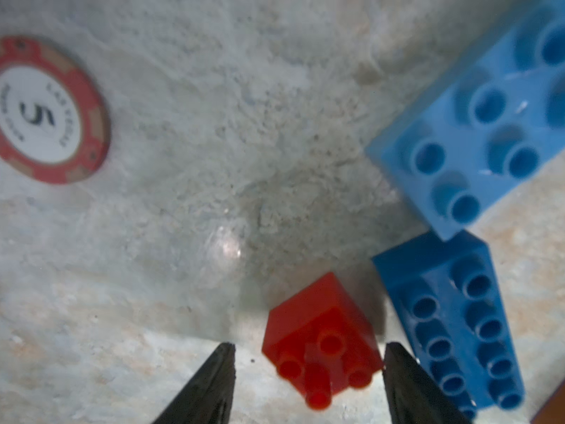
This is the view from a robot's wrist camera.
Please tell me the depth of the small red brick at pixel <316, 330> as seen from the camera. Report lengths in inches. 3.0 inches
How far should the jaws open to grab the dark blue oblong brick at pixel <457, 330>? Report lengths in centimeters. 3.1 centimeters
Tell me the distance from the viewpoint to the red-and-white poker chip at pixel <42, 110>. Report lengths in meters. 0.074 meters
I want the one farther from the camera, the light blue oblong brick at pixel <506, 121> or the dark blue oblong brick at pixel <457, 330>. the dark blue oblong brick
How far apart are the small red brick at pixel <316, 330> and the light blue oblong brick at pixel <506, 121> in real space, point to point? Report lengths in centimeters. 7.5 centimeters
